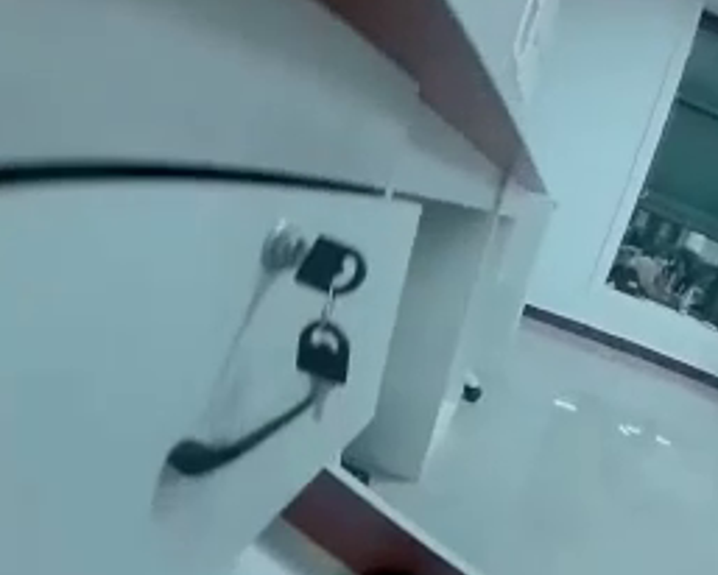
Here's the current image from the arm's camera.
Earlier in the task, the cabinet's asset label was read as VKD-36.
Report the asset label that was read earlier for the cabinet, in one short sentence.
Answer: The cabinet's asset label was read as VKD-36.
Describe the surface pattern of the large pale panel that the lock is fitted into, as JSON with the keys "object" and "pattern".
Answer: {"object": "pale panel", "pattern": "plain"}
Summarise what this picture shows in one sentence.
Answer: A tilted close-up shows pale office-style furniture with a key in its lock and a second key hanging from it, with a pale floor and a window behind.
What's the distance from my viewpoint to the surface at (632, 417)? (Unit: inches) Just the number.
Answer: 60.4
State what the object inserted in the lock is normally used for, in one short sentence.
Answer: It is normally used to lock and unlock things.
